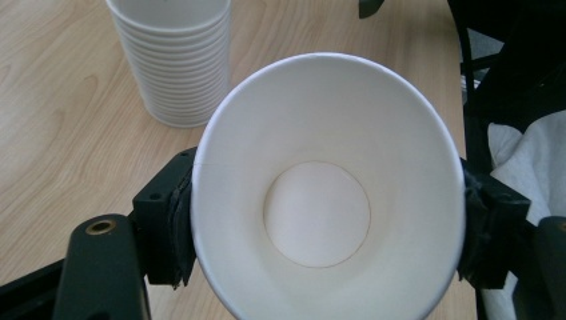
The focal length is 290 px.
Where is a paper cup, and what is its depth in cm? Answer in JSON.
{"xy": [327, 194], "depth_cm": 12.1}
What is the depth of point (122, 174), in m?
0.21
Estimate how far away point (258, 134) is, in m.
0.09
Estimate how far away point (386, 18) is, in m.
0.37
